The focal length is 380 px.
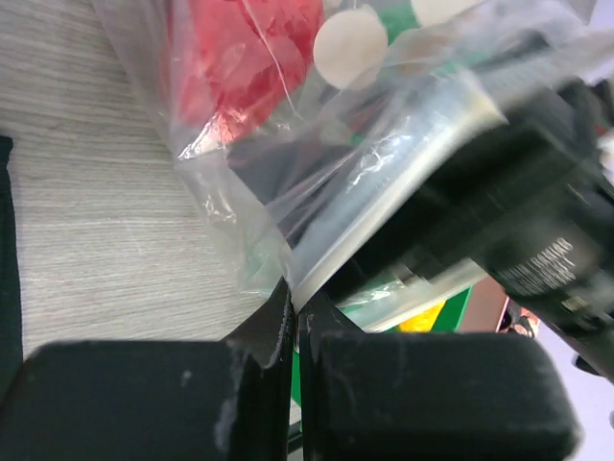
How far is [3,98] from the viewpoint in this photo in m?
0.168

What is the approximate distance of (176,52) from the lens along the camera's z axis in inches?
8.12

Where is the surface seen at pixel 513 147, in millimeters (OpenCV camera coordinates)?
(53, -22, 97)

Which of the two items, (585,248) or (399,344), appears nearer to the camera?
(399,344)

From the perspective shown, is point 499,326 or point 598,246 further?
point 499,326

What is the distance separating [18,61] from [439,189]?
190 mm

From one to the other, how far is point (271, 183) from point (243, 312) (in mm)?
171

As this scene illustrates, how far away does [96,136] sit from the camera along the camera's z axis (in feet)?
0.647

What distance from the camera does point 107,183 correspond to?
20.8 centimetres

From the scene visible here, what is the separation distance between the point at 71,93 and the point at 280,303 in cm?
16.0

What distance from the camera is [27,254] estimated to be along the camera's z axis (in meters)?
0.192

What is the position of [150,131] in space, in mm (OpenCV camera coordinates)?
(-91, -58, 215)

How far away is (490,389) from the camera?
0.031 m

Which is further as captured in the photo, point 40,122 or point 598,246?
point 40,122

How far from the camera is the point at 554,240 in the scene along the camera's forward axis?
5.08 inches

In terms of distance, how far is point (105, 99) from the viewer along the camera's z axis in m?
0.195

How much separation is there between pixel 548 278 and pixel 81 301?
23.5 centimetres
